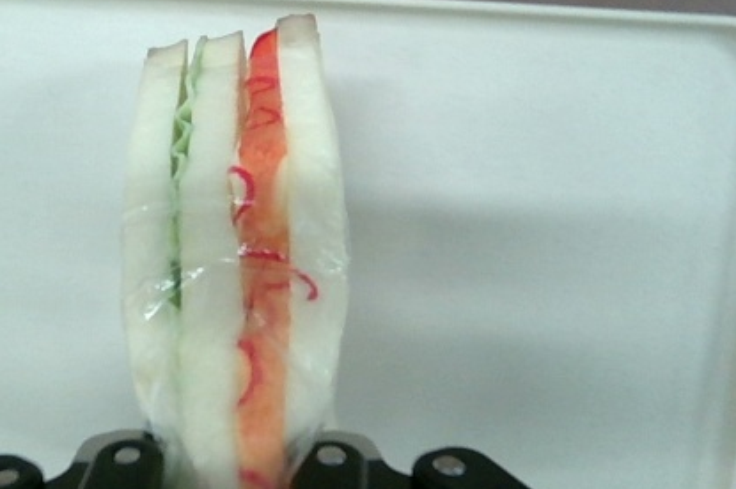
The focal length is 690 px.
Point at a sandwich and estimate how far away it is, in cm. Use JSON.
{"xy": [238, 280], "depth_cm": 14.0}
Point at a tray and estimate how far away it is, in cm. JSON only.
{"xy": [566, 280], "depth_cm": 28.3}
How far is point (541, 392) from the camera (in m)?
0.289
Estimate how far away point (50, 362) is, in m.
0.284
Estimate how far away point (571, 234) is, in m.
0.280
